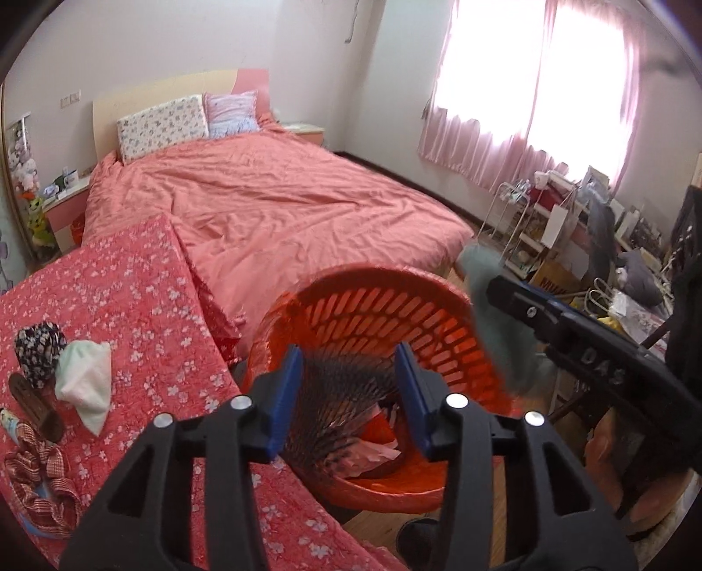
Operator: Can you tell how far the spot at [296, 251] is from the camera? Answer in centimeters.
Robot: 69.9 cm
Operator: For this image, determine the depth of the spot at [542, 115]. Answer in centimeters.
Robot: 126.7 cm
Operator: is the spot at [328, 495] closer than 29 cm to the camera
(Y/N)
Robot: Y
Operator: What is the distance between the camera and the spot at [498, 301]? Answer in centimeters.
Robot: 13.3 cm
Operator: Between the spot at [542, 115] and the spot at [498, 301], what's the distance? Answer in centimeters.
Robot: 213.3 cm
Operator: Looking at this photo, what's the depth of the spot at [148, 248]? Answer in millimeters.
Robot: 276 mm
